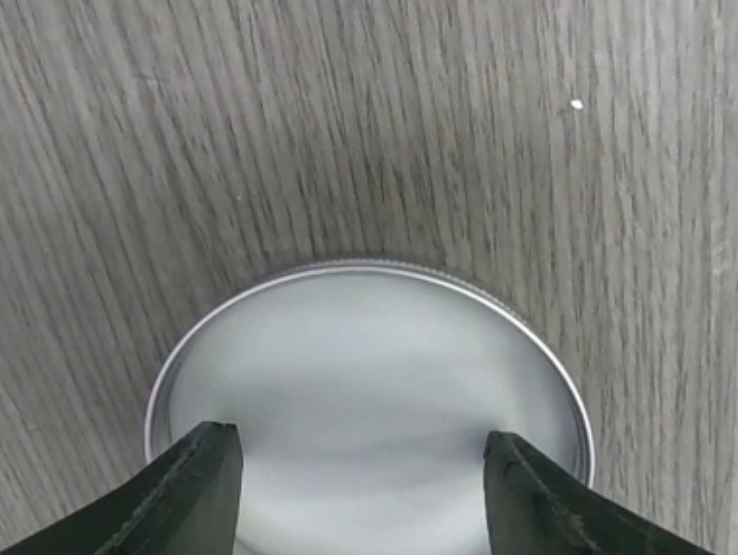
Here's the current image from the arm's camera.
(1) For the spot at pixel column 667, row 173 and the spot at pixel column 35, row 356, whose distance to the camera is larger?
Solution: the spot at pixel column 35, row 356
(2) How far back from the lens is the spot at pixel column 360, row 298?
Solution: 0.138 meters
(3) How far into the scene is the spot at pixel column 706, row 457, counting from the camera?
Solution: 0.146 meters
